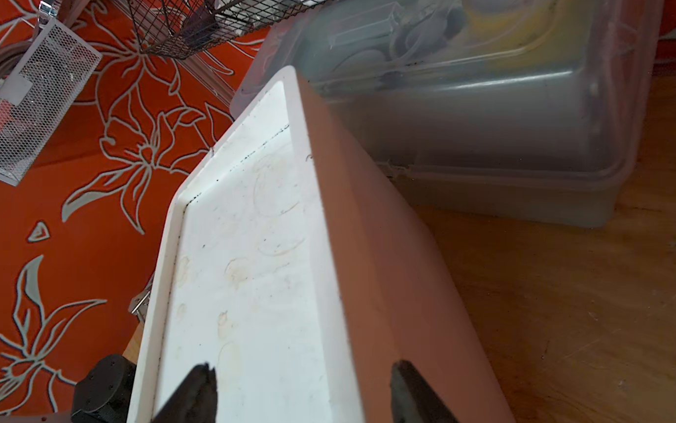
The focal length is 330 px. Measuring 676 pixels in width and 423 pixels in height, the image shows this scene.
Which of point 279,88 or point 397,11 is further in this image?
point 397,11

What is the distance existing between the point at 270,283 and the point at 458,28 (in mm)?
237

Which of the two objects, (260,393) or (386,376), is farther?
(260,393)

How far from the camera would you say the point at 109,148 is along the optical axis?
0.695 metres

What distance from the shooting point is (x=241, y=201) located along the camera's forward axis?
0.248 meters

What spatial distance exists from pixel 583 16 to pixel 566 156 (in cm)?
9.0

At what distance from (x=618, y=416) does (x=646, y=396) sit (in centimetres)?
2.5

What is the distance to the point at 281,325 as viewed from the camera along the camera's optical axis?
6.99 inches

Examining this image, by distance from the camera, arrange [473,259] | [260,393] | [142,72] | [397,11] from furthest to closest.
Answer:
1. [142,72]
2. [473,259]
3. [397,11]
4. [260,393]

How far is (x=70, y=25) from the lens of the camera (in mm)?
591

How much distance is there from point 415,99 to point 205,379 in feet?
0.837

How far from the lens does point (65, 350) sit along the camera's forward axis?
2.221 ft

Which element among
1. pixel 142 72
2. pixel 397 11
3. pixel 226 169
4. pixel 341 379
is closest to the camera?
pixel 341 379

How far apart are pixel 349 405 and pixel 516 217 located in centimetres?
33.1

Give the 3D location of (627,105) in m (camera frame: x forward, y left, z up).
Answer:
(0.254, -0.201, 0.070)

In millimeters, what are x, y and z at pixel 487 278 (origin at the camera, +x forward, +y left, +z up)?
(385, -159, -66)

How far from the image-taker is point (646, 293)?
31.5 centimetres

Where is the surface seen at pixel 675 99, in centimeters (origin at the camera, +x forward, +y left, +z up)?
(36.4, -33.2, 10.5)

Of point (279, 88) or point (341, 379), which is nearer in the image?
point (341, 379)

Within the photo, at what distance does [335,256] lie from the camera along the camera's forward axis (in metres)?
0.148

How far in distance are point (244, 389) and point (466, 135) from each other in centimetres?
24.6

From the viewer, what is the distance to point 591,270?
341 mm

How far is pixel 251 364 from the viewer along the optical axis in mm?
180
